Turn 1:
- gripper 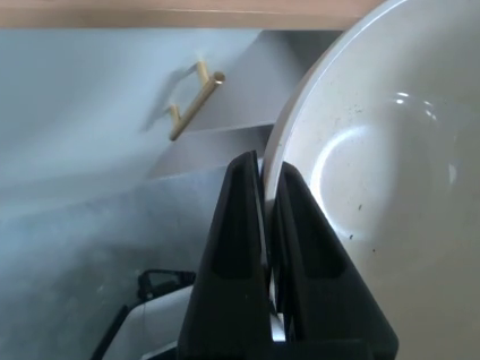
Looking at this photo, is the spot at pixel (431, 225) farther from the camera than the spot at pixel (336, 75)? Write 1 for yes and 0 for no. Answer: 1
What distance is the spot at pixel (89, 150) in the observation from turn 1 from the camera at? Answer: 45 cm
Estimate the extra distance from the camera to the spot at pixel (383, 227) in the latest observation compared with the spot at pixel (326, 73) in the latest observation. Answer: 4 cm
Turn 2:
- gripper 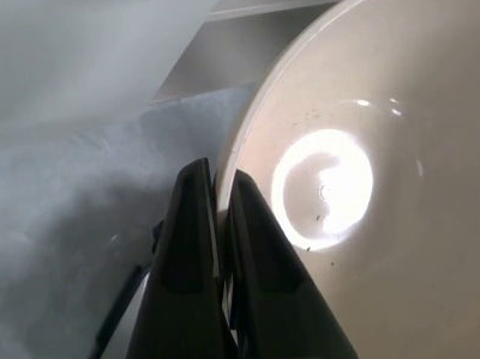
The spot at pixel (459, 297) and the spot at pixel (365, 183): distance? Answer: 6 cm
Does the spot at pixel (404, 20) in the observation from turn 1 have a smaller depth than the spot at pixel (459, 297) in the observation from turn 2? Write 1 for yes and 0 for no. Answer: 1
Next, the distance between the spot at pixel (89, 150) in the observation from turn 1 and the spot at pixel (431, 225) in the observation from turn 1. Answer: 40 cm
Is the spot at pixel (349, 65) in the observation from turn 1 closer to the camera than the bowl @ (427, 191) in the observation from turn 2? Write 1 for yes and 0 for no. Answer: 1
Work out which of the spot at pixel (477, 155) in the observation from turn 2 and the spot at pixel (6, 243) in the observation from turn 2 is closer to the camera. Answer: the spot at pixel (477, 155) in the observation from turn 2
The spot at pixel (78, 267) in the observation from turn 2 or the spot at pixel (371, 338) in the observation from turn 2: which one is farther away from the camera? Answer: the spot at pixel (78, 267) in the observation from turn 2
